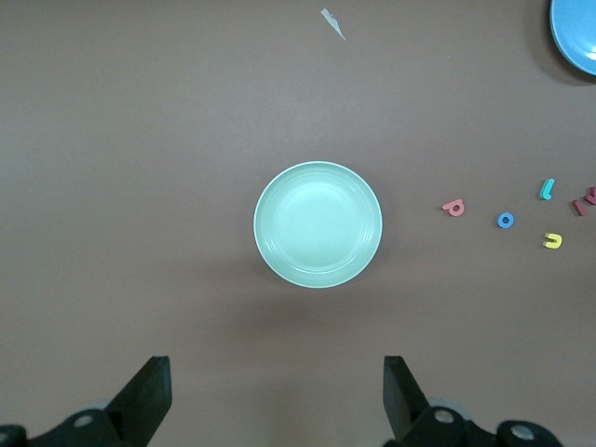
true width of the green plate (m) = 0.198
